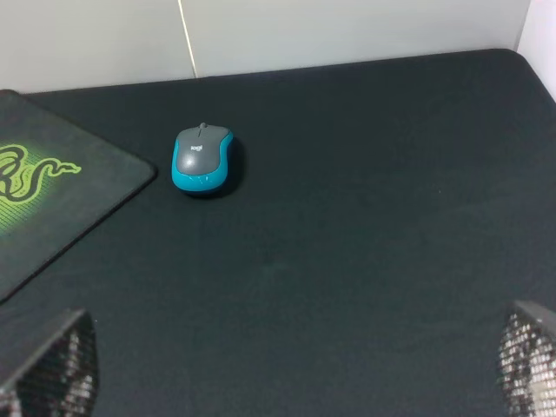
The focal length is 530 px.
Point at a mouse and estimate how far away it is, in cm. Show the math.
Pixel: (201, 157)
Edges: (173, 154), (227, 162)
Apparent size = √((227 - 173)² + (162 - 154)²) = 55 px
True size ≈ 5.4 cm
Depth = focal length · true size / apparent size = 530 · 5.4 / 55 = 52.0 cm
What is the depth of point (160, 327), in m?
0.412
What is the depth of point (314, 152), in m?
0.540
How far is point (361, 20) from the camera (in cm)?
60.7
